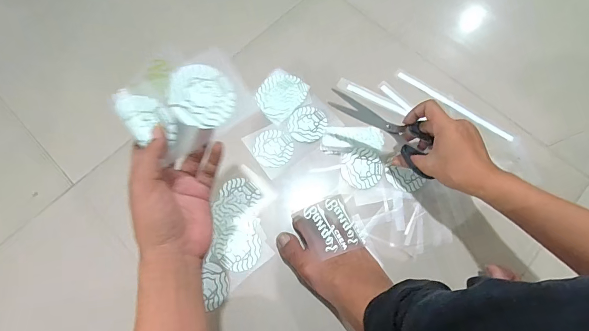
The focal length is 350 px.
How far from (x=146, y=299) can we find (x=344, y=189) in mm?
341

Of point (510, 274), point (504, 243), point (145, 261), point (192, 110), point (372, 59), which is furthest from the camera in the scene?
point (372, 59)

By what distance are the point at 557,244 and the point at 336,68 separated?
0.422 m

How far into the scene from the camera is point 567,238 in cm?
37.2

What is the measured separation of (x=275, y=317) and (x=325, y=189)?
20.6 cm

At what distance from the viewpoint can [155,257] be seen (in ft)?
1.054

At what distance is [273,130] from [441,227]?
31.5cm

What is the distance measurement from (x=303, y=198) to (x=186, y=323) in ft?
0.931

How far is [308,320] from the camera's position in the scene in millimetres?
510

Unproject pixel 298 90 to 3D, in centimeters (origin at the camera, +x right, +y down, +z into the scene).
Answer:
(0.7, -13.3, 62.3)

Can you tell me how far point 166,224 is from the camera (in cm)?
32.9

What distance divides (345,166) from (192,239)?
30.1cm

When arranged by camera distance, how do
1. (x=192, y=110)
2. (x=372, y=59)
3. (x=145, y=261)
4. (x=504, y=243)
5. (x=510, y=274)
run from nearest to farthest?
(x=145, y=261)
(x=192, y=110)
(x=510, y=274)
(x=504, y=243)
(x=372, y=59)

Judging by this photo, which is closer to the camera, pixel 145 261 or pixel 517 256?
pixel 145 261

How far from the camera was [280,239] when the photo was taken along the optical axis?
0.525 metres

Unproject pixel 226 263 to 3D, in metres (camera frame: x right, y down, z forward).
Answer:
(-0.103, 0.149, 0.530)

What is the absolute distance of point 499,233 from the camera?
21.32 inches

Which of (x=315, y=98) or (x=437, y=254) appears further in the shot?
(x=315, y=98)

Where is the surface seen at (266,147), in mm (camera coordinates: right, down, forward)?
(-48, -31, 593)

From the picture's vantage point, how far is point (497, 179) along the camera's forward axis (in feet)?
1.418

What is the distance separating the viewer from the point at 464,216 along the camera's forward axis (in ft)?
1.806

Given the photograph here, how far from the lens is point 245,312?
511 mm

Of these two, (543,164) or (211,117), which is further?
(543,164)
